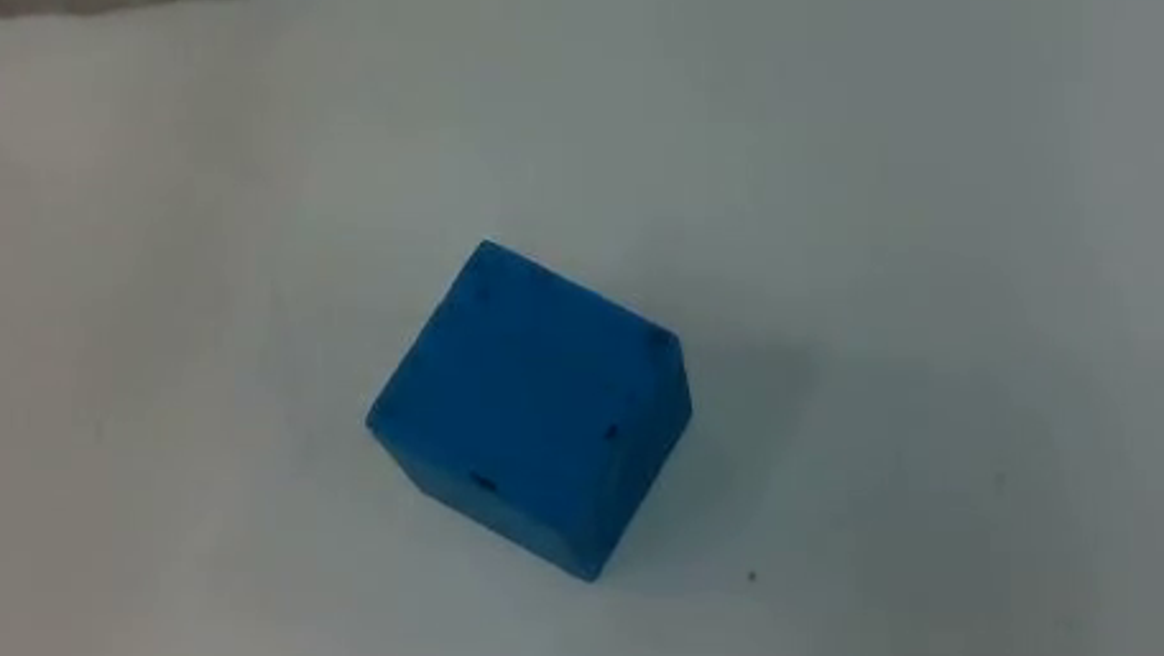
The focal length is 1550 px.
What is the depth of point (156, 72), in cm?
41.4
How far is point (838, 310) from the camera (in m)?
0.379
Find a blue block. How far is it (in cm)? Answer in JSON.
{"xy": [534, 409], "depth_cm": 32.3}
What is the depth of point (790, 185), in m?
0.391
